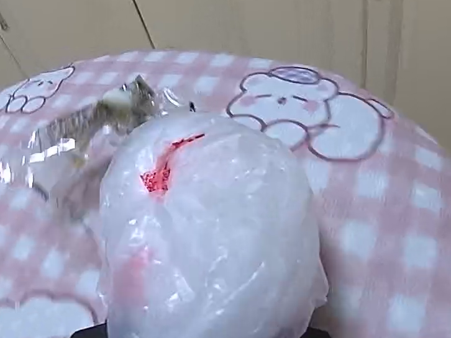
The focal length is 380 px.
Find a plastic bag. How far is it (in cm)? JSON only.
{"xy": [209, 255], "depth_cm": 9.2}
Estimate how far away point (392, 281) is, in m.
0.121
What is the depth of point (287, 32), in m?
0.785
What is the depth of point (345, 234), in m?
0.136
